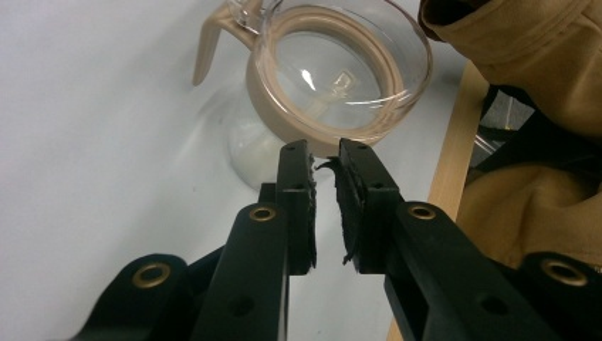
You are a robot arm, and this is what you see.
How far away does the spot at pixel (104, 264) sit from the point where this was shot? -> 0.168m
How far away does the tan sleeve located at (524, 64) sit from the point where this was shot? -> 0.247m
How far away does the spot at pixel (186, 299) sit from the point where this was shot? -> 0.061m
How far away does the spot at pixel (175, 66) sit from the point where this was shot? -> 0.224m
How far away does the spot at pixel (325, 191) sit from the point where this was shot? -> 0.232m
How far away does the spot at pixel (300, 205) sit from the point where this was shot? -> 0.081m
